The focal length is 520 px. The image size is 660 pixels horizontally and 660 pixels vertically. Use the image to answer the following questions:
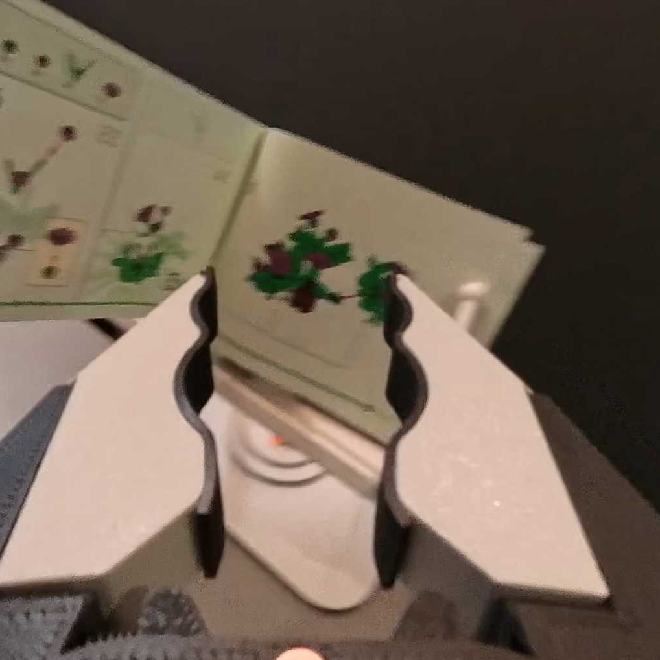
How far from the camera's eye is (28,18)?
14.3cm

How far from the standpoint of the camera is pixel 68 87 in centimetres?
15.9

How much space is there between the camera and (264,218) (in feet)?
0.753

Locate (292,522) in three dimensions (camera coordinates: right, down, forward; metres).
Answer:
(-0.028, 0.129, 0.351)

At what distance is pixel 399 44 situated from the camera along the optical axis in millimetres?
214

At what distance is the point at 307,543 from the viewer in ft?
1.120

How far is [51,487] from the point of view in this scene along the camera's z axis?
2.82 inches

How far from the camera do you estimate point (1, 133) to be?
0.495 ft

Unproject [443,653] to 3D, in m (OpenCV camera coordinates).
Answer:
(0.011, 0.032, 0.053)

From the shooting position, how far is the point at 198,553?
0.072m

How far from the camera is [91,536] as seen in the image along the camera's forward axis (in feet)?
0.216
